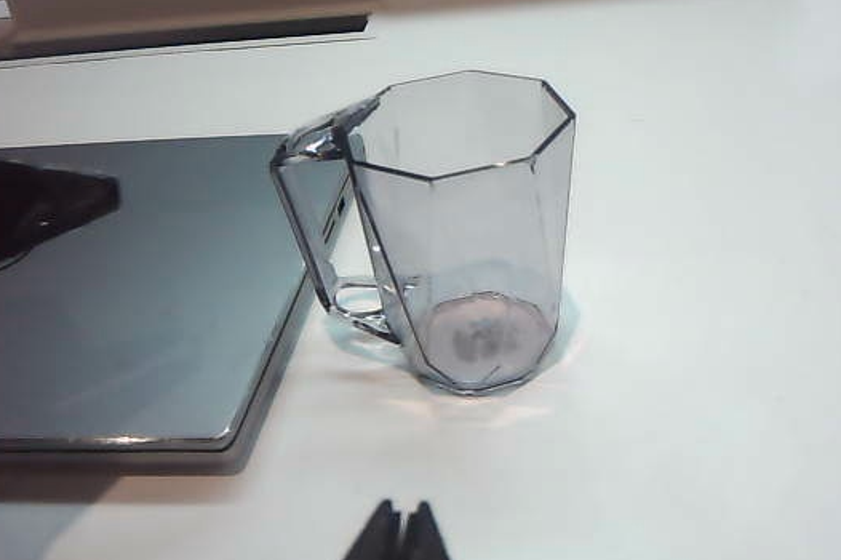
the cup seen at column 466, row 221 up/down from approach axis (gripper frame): 0.030 m down
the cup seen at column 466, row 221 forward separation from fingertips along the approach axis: 0.137 m
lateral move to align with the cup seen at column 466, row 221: 0.003 m right
